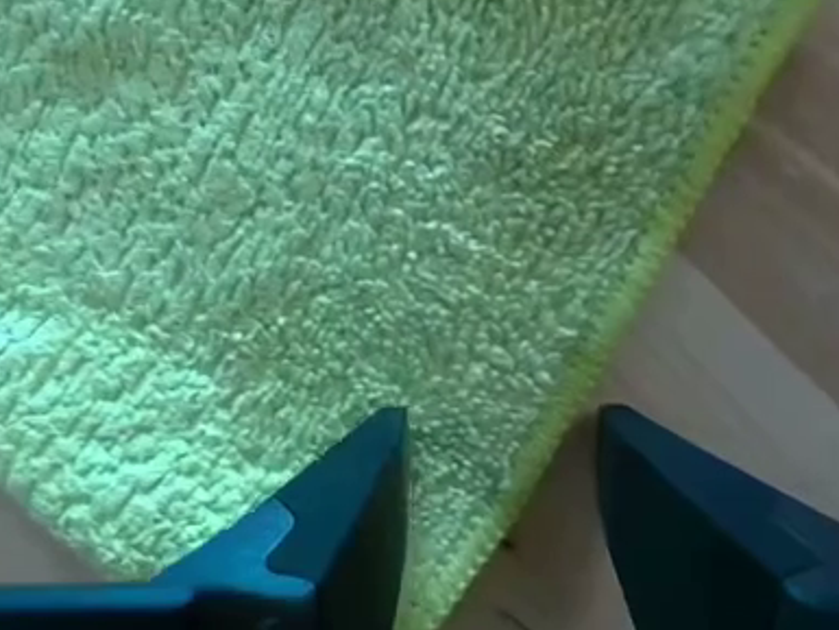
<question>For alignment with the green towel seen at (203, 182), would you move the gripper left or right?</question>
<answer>left</answer>
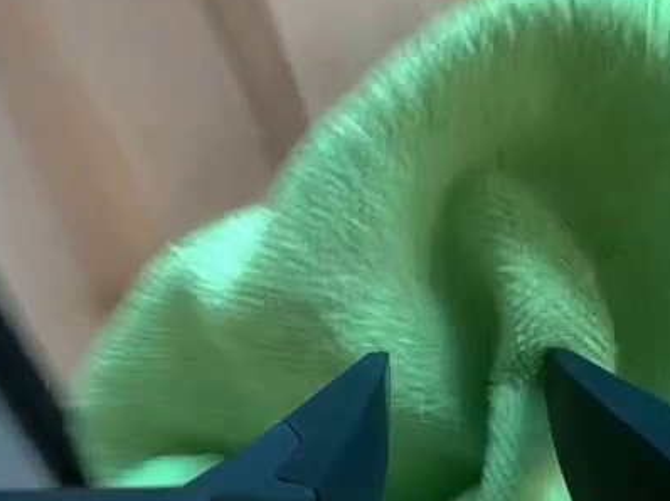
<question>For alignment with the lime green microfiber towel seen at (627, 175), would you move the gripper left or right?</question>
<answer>right</answer>
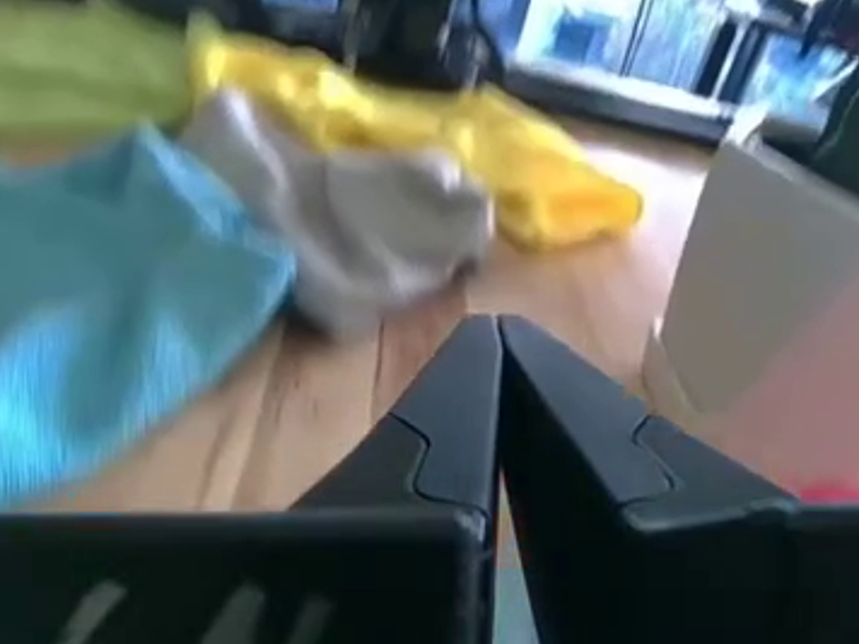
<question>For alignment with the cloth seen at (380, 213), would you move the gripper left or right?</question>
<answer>left</answer>
